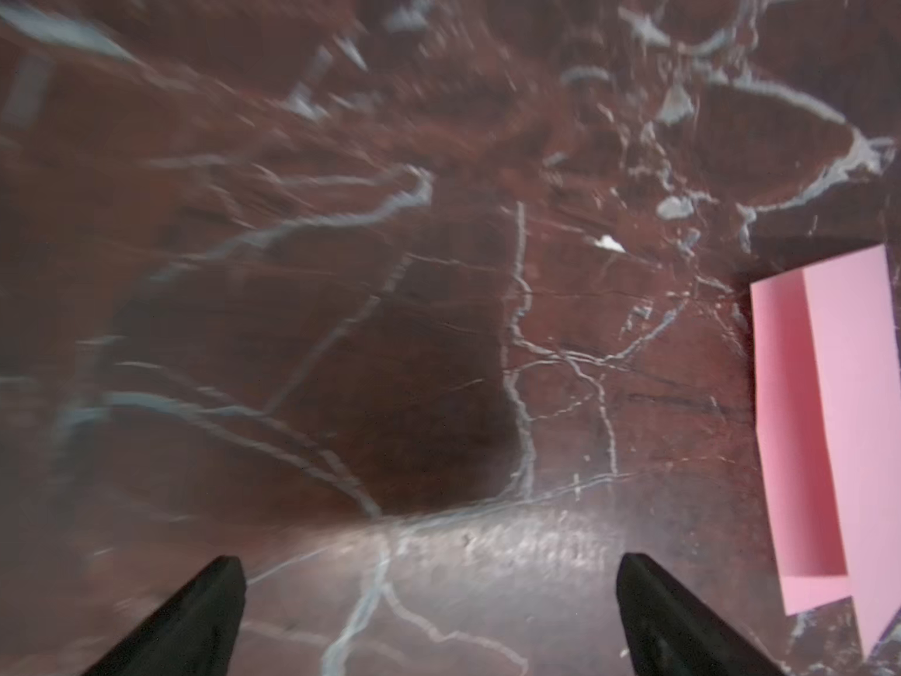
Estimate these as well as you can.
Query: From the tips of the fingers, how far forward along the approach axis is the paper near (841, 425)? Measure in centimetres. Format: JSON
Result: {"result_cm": 5.6}
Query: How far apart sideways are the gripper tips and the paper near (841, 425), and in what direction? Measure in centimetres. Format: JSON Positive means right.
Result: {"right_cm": 15.4}
